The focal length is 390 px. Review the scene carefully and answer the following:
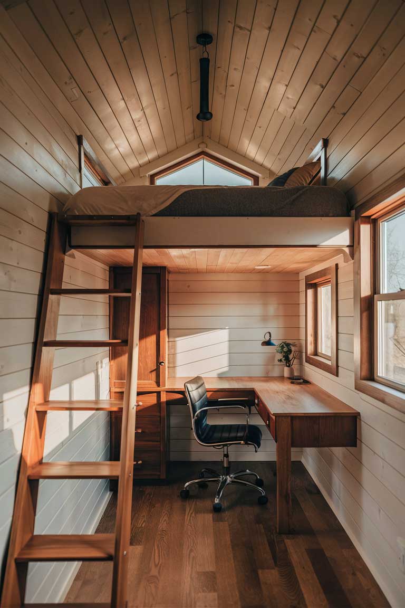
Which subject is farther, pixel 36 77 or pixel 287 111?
pixel 287 111

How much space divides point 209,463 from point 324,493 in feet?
4.12

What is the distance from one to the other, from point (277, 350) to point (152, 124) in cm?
245

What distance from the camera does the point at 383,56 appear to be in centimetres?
201

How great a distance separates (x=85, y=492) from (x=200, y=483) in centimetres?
119

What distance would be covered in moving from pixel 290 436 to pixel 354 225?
4.84 ft

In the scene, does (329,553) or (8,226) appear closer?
(8,226)

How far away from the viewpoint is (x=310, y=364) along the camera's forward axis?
3807 millimetres

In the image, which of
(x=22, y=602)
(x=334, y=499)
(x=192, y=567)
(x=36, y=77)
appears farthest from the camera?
(x=334, y=499)

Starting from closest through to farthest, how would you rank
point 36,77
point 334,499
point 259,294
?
point 36,77 → point 334,499 → point 259,294

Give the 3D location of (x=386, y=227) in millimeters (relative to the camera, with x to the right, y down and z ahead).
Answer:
(1088, -453, 2311)

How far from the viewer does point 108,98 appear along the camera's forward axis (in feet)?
9.14

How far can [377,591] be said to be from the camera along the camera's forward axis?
2135 millimetres

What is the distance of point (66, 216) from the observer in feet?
7.44

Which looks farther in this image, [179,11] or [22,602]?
[179,11]

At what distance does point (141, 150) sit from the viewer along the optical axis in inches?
150

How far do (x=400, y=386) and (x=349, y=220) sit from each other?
1.05m

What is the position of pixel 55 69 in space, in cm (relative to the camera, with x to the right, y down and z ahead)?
(-83, -133, 221)

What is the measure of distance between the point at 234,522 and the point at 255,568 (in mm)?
556

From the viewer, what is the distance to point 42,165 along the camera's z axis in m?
2.08

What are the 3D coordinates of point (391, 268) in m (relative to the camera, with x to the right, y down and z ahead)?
(1.08, -0.20, 2.24)

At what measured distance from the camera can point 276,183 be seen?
297 cm

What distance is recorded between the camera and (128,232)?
2.46 metres
